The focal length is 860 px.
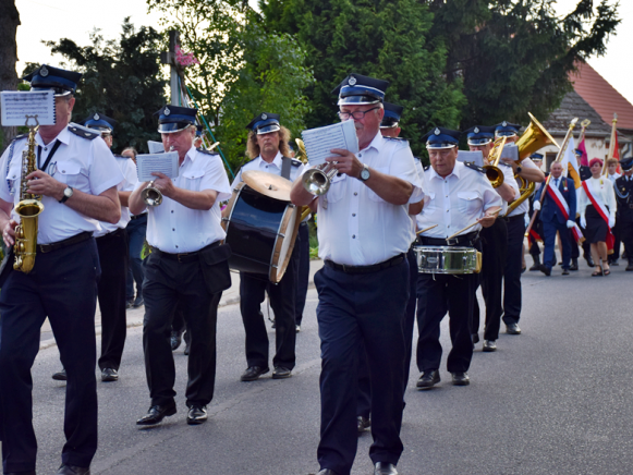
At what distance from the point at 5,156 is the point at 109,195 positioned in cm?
63

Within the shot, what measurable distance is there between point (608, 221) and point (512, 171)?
7.93 metres

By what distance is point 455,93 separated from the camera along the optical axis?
27.7 m

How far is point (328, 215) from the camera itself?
4.63 metres

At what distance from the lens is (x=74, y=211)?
456cm

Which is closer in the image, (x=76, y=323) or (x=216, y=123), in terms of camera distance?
(x=76, y=323)

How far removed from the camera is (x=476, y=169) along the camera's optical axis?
726 cm

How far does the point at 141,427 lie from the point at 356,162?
8.77 ft

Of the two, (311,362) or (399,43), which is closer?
(311,362)

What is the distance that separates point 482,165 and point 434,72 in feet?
69.1

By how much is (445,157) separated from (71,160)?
11.1 feet

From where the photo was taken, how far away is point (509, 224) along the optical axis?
9.41m

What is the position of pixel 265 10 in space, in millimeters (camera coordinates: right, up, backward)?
(-1726, 7652, -29076)

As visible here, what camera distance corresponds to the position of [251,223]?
272 inches

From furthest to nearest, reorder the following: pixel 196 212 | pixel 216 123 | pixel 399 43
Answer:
pixel 399 43 → pixel 216 123 → pixel 196 212

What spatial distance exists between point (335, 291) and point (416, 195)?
0.67 meters

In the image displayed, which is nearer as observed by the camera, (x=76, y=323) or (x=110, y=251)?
(x=76, y=323)

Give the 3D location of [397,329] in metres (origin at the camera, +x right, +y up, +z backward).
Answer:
(0.43, -0.49, -4.58)

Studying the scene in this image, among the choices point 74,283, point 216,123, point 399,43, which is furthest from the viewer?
point 399,43

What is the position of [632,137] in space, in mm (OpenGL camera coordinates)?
(17508, 5526, -48352)

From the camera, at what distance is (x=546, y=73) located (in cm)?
3010

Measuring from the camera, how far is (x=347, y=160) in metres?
4.09

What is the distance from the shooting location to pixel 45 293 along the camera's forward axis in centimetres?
447
